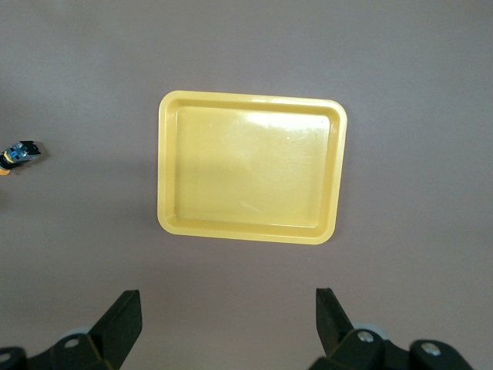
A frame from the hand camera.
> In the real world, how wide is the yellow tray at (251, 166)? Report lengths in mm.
332 millimeters.
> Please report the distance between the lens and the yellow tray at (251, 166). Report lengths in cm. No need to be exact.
57 centimeters.
